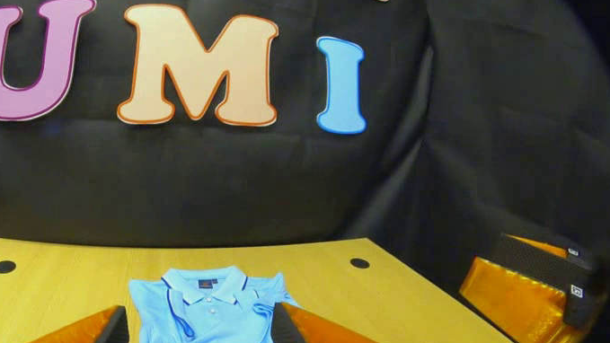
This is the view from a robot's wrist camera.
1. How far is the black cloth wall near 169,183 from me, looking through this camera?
About 21.8 inches.
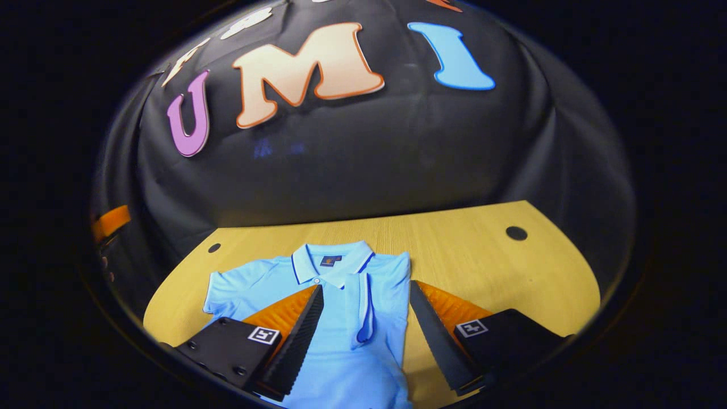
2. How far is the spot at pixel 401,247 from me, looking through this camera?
About 13.3 inches.
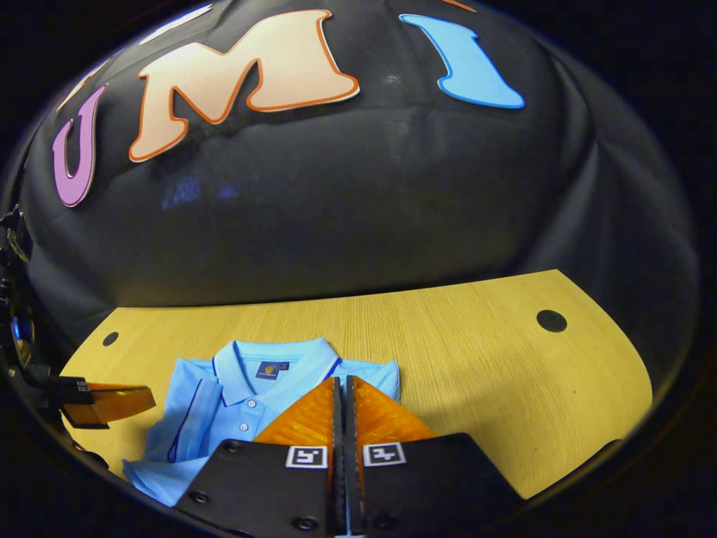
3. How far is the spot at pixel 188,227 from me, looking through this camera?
About 11.5 inches.
